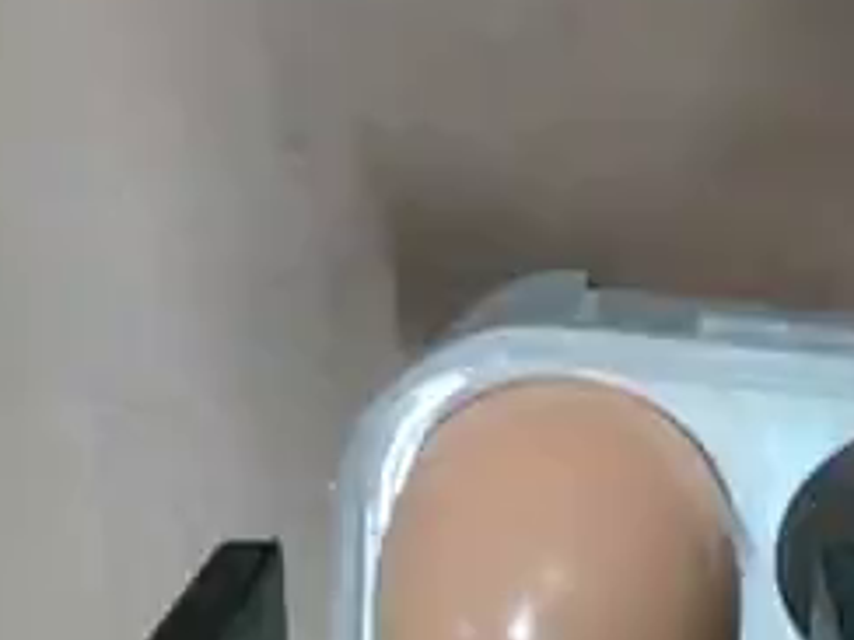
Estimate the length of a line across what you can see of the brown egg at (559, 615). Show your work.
Real size ≈ 3.8 cm
Opposite edges: (376, 615), (736, 615)
Size in pixels = 736 − 376 = 360 px
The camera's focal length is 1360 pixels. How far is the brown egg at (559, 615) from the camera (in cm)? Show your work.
Distance = focal length × real size ÷ size in pixels = 1360 × 3.8 ÷ 360 = 14.4 cm
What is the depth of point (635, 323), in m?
0.164
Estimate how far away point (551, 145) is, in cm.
18.7
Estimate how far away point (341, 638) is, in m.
0.173
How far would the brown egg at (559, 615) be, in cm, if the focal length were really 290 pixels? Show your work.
Distance = focal length × real size ÷ size in pixels = 290 × 3.8 ÷ 360 = 3.1 cm
